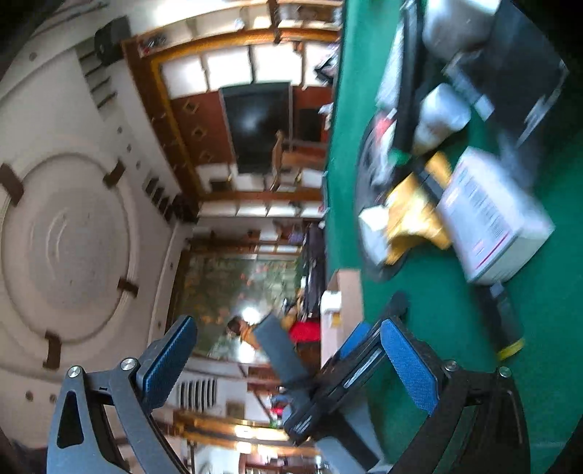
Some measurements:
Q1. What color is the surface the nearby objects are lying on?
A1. Green

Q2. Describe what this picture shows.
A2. A tilted wide-angle view from a gripper shows a white box, a shiny gold wrapper and other items on a green surface, with a room with wooden furniture in the background.

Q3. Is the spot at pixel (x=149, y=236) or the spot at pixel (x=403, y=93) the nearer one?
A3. the spot at pixel (x=403, y=93)

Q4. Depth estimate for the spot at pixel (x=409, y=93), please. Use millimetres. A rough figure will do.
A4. approximately 91 mm

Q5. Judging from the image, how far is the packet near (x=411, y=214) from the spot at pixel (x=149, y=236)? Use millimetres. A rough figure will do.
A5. approximately 3309 mm

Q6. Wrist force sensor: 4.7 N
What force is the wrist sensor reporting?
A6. 4.7 N

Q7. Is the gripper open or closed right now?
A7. Open

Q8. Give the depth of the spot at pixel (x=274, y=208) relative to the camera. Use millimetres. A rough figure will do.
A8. approximately 3420 mm

